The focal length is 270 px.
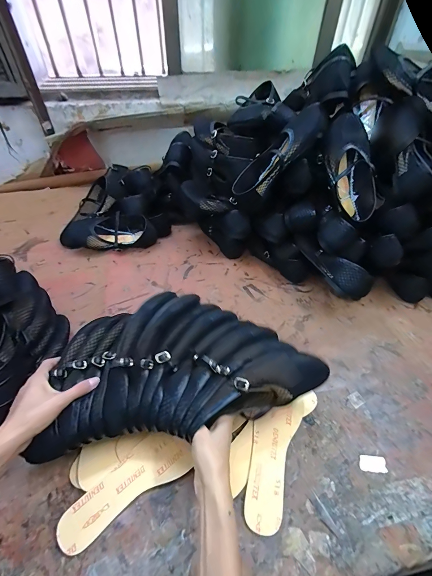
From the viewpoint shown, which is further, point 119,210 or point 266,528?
point 119,210

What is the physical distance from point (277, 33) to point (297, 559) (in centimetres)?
162.3

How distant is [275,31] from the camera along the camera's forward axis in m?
1.13

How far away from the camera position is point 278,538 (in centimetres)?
35.9

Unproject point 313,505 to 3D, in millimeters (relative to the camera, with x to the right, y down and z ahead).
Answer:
(136, 303, 382)

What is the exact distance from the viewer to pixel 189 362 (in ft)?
1.40

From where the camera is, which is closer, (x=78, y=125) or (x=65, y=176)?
(x=78, y=125)

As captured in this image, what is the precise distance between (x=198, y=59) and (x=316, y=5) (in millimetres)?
625

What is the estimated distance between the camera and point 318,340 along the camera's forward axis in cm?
57.2

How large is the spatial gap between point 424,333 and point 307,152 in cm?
46.6

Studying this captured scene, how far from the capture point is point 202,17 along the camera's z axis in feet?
4.25

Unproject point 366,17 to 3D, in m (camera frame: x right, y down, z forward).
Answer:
(0.619, -1.116, 1.128)

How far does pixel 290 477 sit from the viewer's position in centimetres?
40.5

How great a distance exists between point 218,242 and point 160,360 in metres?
0.43

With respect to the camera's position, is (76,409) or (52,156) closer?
(76,409)

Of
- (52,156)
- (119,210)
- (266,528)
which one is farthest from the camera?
(52,156)

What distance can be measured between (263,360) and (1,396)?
413mm

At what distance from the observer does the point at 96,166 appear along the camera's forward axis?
1.04m

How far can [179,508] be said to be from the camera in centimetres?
37.7

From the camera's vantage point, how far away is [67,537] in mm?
355

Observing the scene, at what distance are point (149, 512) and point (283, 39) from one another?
64.80 inches

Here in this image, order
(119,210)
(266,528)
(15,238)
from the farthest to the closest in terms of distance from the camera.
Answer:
(15,238)
(119,210)
(266,528)

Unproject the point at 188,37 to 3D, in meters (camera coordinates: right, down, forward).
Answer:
(-0.130, -1.195, 1.304)
